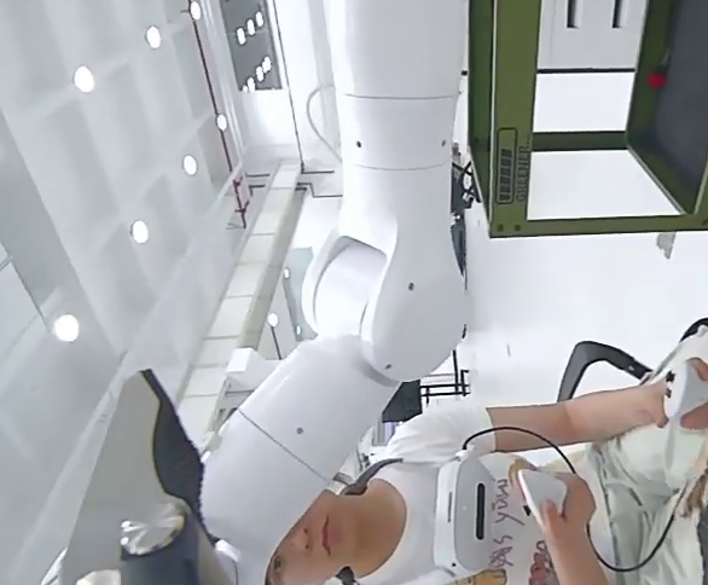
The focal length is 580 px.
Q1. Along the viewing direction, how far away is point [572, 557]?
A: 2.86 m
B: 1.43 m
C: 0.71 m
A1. C

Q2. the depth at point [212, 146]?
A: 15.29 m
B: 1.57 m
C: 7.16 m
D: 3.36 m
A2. C

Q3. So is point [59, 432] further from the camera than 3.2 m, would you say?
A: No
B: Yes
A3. B

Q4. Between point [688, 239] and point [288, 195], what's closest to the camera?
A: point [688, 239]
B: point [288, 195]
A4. A

